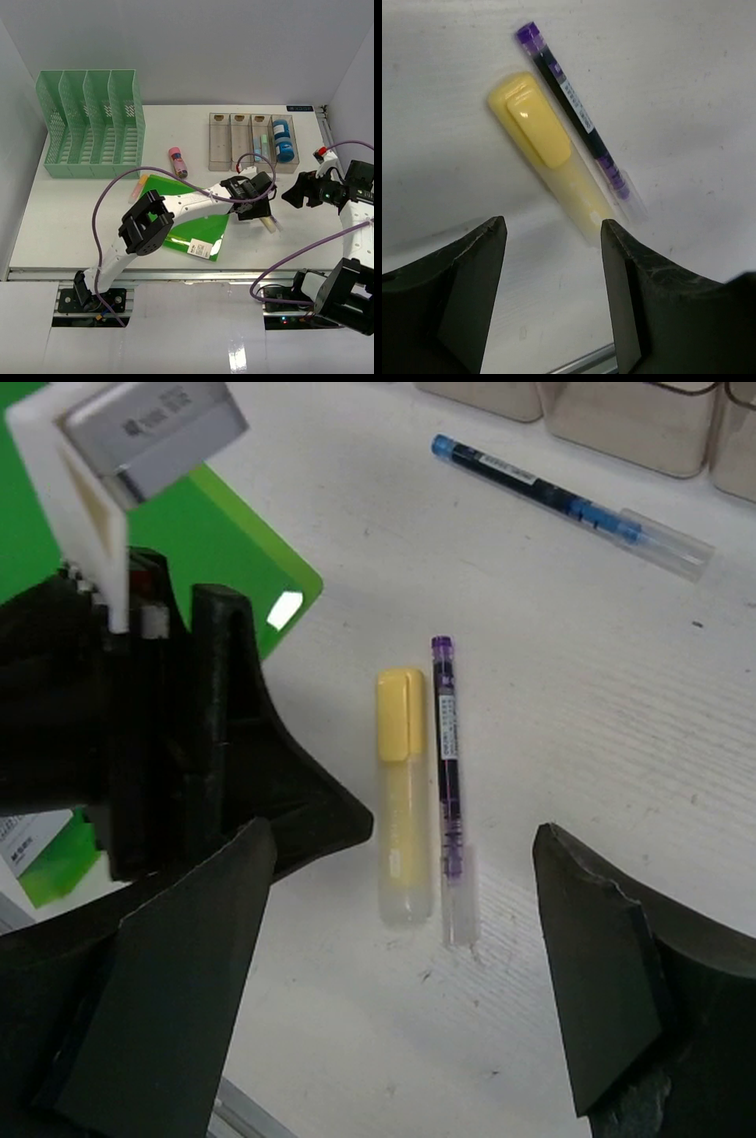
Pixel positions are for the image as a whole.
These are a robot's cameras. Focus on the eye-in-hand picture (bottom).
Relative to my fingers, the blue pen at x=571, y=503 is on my right.
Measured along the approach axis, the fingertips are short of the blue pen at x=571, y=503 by 18.2 cm.
